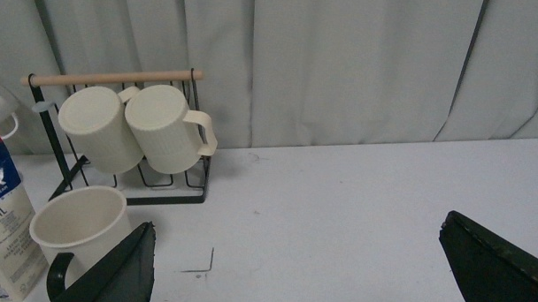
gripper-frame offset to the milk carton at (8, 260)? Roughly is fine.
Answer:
Left: 26 cm, down: 21 cm and forward: 17 cm.
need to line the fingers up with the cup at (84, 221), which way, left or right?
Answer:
Left.
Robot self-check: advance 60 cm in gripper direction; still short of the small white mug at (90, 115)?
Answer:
No.
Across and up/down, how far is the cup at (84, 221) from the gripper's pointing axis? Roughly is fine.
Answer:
Left: 21 cm and down: 22 cm.
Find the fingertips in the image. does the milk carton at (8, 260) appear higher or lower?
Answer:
Lower.
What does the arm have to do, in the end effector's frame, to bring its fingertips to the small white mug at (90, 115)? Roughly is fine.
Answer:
Left: 20 cm, down: 11 cm and forward: 30 cm.
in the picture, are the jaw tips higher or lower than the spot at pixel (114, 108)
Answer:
Lower.
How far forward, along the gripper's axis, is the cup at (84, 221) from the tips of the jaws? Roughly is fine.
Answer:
~24 cm.
